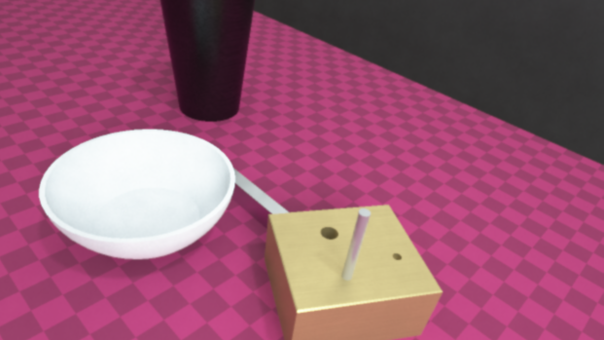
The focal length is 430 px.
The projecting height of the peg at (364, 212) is 4 centimetres.
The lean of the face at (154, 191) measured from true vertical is 88°.
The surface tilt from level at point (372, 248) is 0°.
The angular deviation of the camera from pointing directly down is 55°.
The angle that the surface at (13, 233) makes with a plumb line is 90°.
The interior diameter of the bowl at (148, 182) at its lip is 9 centimetres.
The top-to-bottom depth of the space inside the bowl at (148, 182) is 3 centimetres.
